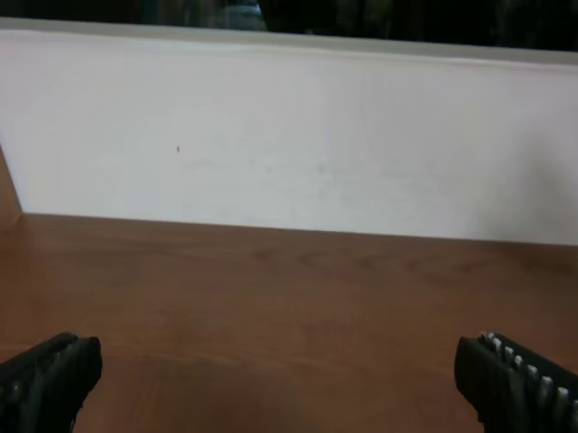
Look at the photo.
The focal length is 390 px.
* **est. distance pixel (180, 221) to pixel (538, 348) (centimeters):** 70
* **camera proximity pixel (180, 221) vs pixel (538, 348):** pixel (538, 348)
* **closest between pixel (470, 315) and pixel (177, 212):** pixel (470, 315)
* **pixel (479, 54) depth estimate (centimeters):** 67
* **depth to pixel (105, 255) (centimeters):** 74
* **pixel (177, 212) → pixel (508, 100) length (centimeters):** 67
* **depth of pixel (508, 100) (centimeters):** 70
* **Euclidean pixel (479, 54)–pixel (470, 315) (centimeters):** 44
